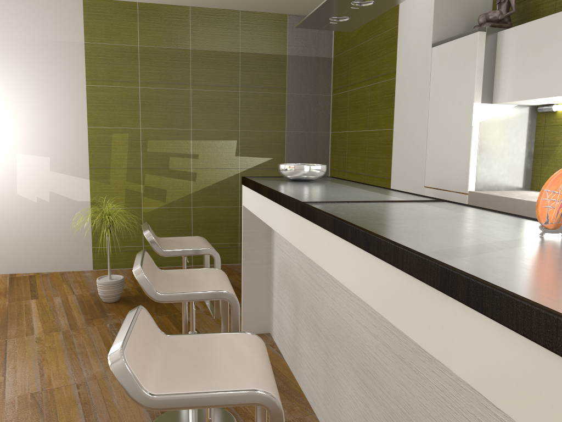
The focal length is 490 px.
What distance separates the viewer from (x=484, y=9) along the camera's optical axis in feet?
11.6

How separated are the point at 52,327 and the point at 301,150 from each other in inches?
123

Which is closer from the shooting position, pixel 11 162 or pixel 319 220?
pixel 319 220

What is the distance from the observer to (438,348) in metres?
0.98

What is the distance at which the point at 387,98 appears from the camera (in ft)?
13.6

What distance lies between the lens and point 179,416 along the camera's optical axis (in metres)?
2.42

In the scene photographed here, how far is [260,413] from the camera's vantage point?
1662mm

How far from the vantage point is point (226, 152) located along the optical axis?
5.32 m

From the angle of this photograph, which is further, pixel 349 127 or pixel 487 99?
pixel 349 127

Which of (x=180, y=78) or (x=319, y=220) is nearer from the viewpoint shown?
(x=319, y=220)

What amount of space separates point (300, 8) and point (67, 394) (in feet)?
13.6

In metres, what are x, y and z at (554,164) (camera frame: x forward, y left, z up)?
(3.00, -1.69, 0.29)

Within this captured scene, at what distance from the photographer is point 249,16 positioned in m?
5.18

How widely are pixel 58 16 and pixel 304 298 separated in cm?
393

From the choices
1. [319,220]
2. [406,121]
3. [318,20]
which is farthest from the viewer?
[406,121]

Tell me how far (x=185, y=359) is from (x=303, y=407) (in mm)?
1339

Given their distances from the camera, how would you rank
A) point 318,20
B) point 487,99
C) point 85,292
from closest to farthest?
point 318,20 → point 487,99 → point 85,292

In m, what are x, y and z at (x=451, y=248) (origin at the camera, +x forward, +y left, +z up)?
(1.12, -0.39, -0.09)

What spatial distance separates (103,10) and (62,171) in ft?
5.45

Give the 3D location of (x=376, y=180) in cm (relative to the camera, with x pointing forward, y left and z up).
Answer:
(441, -86, 28)

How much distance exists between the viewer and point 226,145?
17.4ft

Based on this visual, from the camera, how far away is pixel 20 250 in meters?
4.97

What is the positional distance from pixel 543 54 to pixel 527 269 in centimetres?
216
